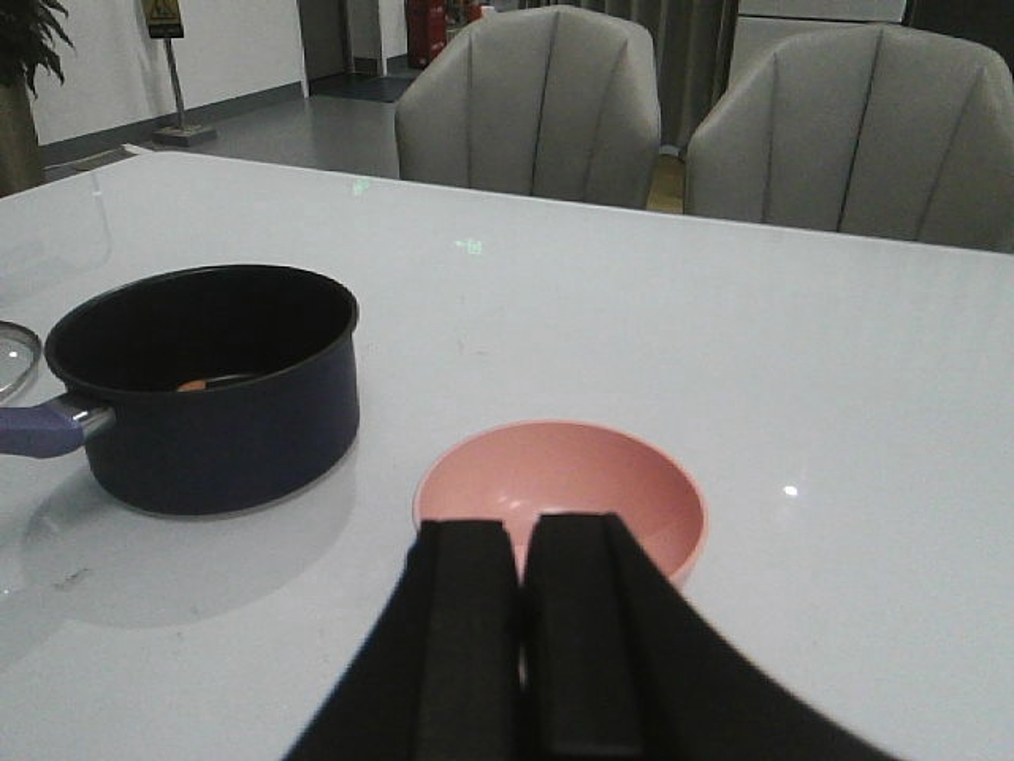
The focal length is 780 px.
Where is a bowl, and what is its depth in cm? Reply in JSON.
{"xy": [512, 474], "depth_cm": 41.2}
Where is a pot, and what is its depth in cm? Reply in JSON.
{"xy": [209, 400], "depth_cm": 39.4}
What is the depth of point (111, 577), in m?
0.395
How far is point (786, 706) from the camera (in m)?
0.072
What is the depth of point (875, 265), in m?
0.779
